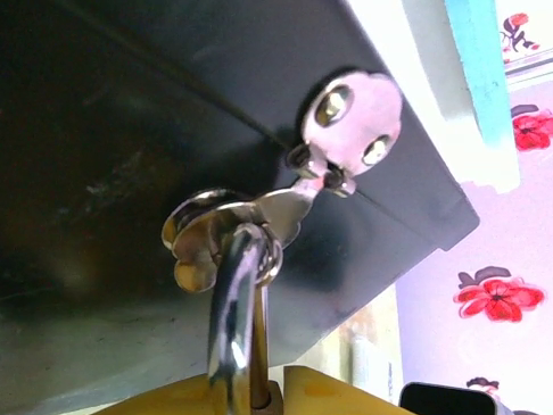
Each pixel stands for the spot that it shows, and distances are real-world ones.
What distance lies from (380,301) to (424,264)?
0.588 feet

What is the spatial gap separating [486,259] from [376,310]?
0.789 feet

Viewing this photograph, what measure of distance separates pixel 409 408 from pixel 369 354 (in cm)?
28.7

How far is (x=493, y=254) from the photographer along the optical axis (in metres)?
0.715

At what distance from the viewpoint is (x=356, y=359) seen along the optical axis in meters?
0.470

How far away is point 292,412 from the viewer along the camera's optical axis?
69 millimetres

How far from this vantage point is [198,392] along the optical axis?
7.6 centimetres

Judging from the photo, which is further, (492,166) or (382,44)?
(492,166)

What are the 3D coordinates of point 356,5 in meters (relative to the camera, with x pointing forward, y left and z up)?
(0.222, -0.038, 0.098)

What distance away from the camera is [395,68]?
0.268m

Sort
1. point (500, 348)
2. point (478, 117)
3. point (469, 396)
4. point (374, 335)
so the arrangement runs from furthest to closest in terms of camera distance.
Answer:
point (500, 348) → point (374, 335) → point (478, 117) → point (469, 396)

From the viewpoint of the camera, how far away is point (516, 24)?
27.36 inches

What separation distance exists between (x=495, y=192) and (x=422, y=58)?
567 millimetres

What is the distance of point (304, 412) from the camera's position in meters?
0.069

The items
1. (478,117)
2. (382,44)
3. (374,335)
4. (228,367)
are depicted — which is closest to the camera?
(228,367)

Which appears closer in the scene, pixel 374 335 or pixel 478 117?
pixel 478 117

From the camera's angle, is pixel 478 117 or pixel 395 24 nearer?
pixel 395 24

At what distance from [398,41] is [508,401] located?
1.959ft

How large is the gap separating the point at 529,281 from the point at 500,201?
0.435 ft

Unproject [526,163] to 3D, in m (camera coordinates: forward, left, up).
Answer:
(0.738, -0.396, 0.070)

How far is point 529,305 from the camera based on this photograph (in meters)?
0.668

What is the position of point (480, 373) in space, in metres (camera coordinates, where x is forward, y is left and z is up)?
(0.665, -0.299, -0.244)

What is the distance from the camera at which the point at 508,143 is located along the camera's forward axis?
0.325m
